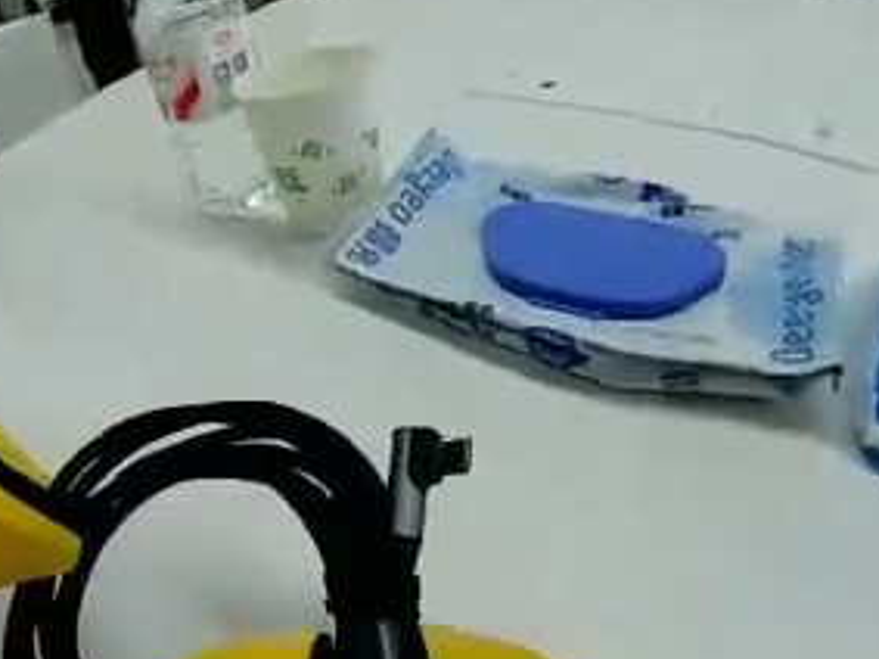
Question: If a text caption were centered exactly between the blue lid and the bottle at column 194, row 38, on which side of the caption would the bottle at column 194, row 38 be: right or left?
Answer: left

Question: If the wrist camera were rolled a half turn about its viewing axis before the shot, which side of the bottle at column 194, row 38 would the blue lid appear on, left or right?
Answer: left

